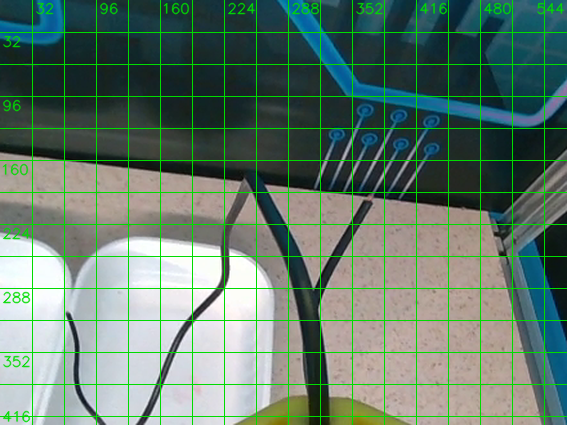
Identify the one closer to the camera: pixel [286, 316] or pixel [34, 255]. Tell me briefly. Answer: It looks like pixel [34, 255] is nearer.
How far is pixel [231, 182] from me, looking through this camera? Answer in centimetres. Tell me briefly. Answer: I'd estimate 58.3 cm.
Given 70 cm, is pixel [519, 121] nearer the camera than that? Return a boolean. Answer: True
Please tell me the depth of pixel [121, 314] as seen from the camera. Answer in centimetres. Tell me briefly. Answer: 46.8 cm.
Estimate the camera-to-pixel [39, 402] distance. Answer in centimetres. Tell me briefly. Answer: The depth is 35.8 cm.
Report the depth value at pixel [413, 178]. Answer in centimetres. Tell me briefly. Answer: About 60.1 cm.
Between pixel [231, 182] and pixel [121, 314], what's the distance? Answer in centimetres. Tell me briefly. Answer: Best guess: 19.4 cm.
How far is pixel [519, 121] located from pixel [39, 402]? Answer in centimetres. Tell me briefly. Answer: That's roughly 50.8 cm.
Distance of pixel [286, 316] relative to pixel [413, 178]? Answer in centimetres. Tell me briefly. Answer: That's roughly 23.2 cm.
